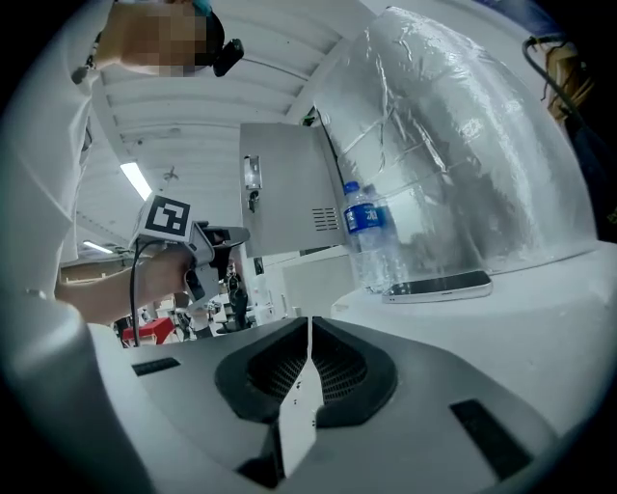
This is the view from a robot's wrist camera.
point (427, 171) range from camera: 7.4 in
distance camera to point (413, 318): 5.8 in
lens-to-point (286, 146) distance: 14.9 in
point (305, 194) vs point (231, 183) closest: point (305, 194)
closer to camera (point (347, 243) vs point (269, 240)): point (269, 240)
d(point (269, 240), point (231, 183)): 97.0 in
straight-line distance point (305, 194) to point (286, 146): 6.6 in
